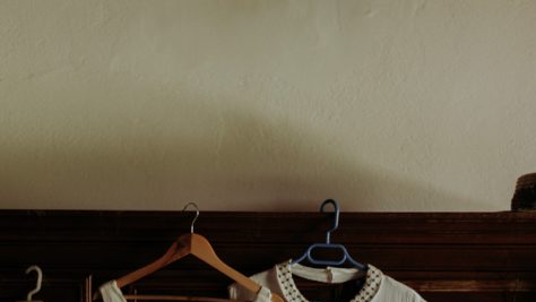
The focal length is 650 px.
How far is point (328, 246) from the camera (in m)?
1.773
